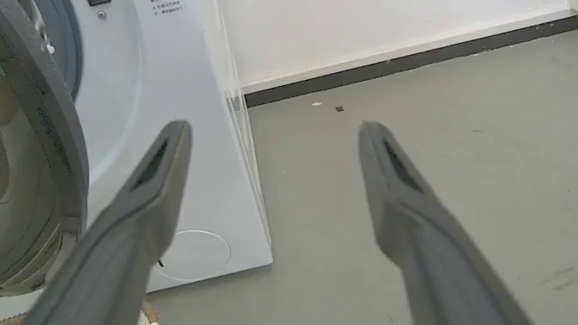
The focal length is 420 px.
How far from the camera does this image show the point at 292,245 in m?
0.734

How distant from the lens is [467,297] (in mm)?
71

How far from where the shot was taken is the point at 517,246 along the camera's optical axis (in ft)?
2.187

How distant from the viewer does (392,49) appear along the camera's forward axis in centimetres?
103.3

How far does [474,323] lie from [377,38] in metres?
1.013

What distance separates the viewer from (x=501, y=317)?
2.67 inches

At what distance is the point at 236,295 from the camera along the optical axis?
26.66 inches

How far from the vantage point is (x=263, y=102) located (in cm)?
107.2

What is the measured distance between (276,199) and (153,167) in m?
0.728

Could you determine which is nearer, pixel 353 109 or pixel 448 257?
pixel 448 257

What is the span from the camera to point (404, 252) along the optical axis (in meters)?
0.086

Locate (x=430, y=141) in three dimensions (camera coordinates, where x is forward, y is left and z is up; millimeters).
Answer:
(876, -290, 44)

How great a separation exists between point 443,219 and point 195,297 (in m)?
0.655

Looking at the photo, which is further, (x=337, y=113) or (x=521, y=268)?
(x=337, y=113)

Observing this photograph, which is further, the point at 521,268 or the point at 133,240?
the point at 521,268

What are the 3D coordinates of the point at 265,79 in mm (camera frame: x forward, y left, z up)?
(1029, 57, 206)

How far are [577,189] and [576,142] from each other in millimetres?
131
